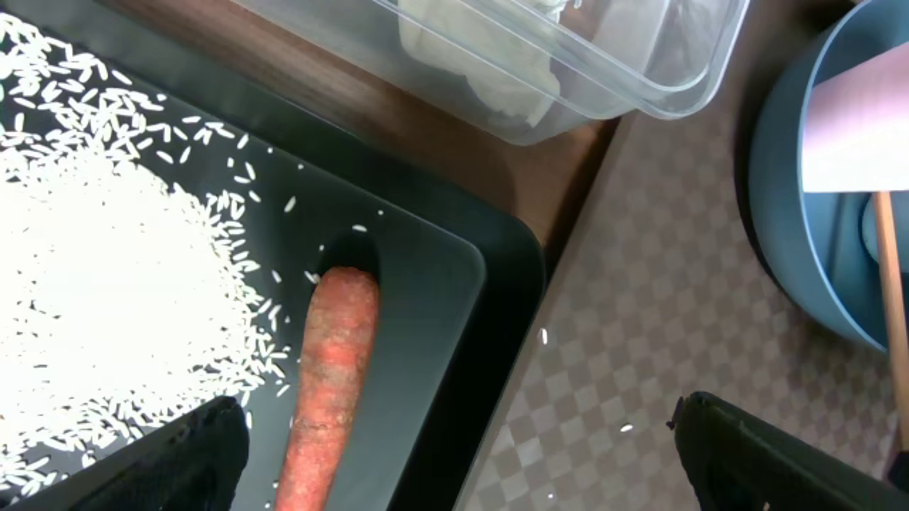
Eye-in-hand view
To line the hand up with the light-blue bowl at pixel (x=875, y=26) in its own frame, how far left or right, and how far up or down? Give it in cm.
Right by 24.2 cm, up by 7.5 cm

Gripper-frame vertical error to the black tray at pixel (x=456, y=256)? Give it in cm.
Down by 2.2 cm

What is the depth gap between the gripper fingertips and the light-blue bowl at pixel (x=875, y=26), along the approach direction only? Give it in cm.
22.6 cm

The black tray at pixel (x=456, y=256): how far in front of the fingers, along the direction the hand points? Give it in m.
0.121 m

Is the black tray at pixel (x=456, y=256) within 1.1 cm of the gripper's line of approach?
No

